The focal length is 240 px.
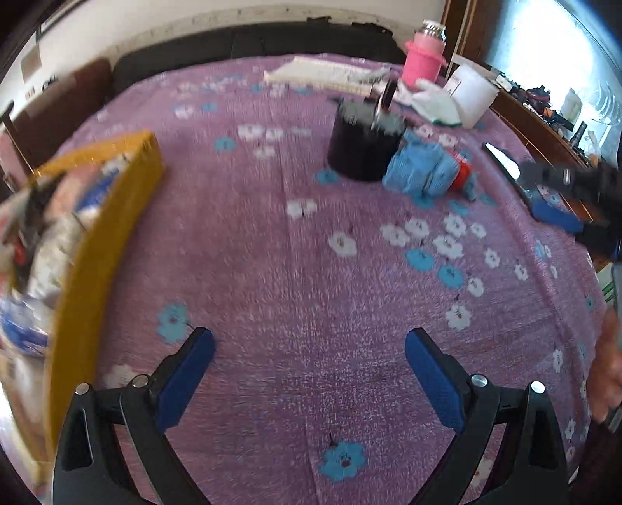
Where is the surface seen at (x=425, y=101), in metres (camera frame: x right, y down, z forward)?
(0.178, -0.246, 0.277)

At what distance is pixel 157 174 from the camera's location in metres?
0.166

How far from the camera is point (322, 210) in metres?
0.165

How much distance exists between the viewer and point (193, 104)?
0.865 feet

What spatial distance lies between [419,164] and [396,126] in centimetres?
3.5

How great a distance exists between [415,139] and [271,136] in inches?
5.28

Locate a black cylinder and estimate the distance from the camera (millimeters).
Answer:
[362, 146], 160 millimeters

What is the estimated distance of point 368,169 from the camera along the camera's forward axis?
17.7 cm

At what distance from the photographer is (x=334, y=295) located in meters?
0.132

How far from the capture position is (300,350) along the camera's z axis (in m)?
0.115

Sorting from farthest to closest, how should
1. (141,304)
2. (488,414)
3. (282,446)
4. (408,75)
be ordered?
(408,75) > (141,304) > (282,446) > (488,414)

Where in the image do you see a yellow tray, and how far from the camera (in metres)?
[113,218], 0.112 metres

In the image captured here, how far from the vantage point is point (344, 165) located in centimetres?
18.2

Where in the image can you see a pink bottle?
(424,58)

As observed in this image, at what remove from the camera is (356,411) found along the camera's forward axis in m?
0.100

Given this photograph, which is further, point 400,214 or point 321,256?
point 400,214

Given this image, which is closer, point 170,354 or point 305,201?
point 170,354

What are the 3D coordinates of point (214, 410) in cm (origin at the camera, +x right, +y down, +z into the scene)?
(-4.6, 7.3, 9.3)

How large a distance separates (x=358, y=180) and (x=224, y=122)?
0.162m

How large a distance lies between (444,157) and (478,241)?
0.254 feet
